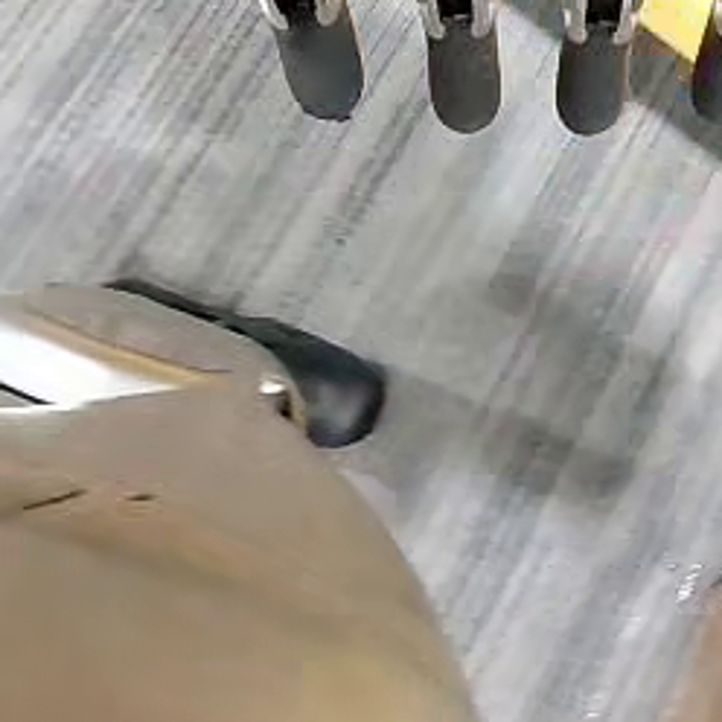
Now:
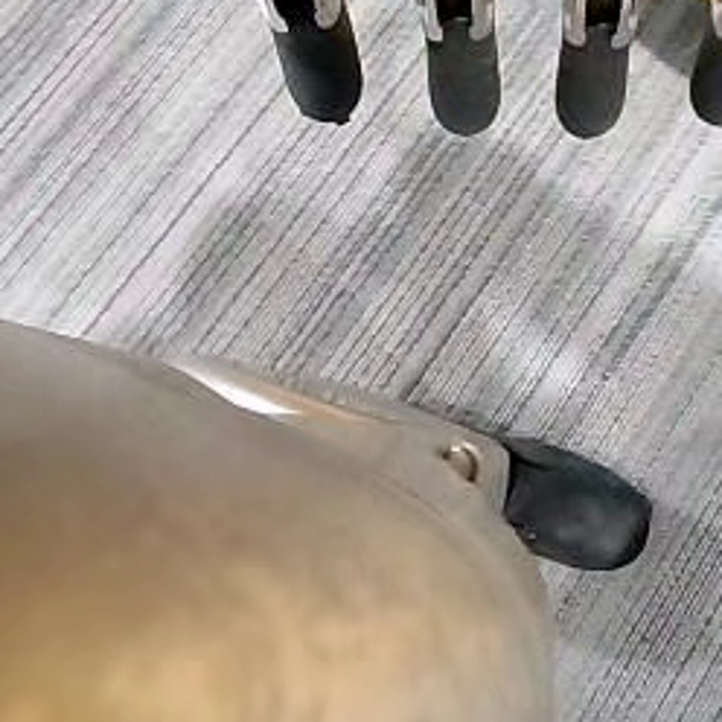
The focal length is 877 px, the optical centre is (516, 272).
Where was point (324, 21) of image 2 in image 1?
on the gripper
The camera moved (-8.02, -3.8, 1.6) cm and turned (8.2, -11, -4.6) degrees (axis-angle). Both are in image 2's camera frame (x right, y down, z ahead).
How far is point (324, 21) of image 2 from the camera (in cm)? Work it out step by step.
In image 1: it moves with the camera, so can't triangulate
Depth by eye ≈ 14.8 cm
